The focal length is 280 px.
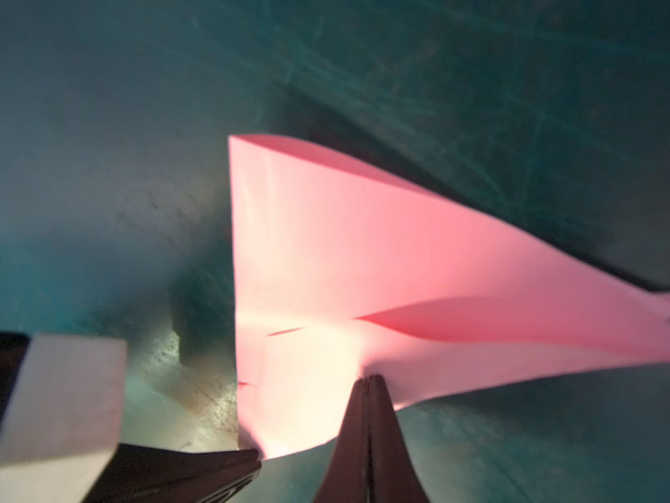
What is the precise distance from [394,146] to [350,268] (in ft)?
0.109

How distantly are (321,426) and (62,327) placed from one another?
0.177 meters

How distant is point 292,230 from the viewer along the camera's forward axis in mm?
80

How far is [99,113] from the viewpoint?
9.3 cm

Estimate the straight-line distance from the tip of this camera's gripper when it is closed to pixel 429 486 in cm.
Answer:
5.2

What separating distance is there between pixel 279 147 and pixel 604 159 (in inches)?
2.61

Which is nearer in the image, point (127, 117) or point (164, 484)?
point (127, 117)

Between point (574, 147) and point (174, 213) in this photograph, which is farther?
point (174, 213)

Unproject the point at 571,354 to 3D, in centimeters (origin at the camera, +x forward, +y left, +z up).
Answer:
(6.3, -5.7, -2.3)

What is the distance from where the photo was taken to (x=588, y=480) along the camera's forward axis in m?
0.079

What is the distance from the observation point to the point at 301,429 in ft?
0.436

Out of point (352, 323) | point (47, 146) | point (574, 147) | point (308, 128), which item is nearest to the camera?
point (574, 147)

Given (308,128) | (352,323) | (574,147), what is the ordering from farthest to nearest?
(352,323) > (308,128) > (574,147)

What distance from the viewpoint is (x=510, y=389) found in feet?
0.247

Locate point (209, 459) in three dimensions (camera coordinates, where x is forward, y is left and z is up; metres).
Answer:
(0.141, 0.056, -0.088)

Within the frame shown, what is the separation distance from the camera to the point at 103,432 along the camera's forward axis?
74mm

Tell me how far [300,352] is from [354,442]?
0.134ft

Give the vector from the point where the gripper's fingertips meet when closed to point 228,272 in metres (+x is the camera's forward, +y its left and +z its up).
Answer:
(0.006, 0.045, 0.038)

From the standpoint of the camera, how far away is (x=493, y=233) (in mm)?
58

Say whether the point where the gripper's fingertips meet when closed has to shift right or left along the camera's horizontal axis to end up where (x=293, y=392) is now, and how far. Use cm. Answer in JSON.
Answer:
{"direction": "left", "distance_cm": 2.5}

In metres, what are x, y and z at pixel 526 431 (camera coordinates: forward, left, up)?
(0.080, -0.056, -0.049)

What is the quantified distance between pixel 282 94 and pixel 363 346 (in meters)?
0.070

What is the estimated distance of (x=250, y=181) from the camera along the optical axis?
78mm

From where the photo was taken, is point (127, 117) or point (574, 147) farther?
point (127, 117)

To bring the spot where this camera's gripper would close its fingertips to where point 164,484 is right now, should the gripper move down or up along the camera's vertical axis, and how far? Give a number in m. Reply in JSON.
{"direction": "down", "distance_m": 0.041}

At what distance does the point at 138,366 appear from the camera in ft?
0.576
